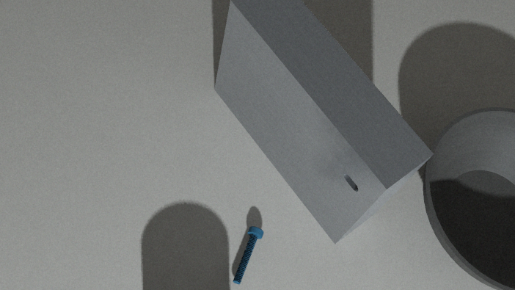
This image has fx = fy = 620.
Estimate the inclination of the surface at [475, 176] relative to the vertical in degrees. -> Around 90°
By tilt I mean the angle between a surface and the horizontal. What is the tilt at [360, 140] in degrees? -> Around 0°
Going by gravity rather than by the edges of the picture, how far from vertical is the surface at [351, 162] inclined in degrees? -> Around 0°
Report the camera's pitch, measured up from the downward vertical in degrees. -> Around 26°
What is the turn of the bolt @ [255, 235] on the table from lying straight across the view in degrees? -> Around 70°
